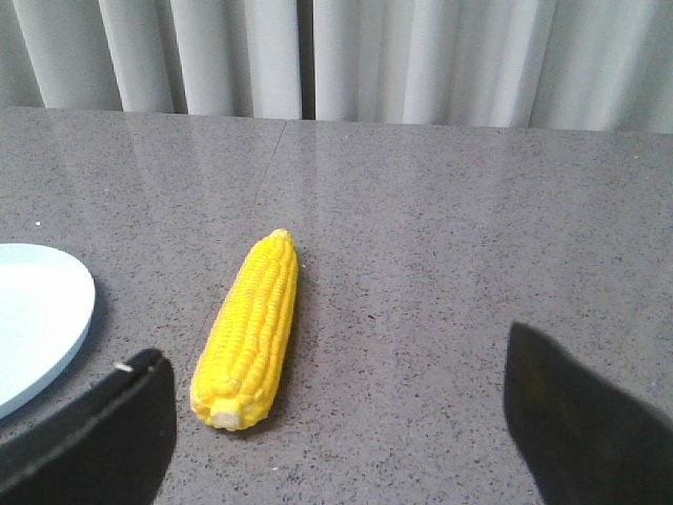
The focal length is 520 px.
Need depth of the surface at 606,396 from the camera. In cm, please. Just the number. 8.6
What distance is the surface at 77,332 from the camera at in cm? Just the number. 35.0
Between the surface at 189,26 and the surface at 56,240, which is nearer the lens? surface at 56,240
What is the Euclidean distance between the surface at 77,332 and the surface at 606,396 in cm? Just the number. 34.4
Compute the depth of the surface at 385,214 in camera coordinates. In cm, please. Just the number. 50.5
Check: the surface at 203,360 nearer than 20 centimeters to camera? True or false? False.
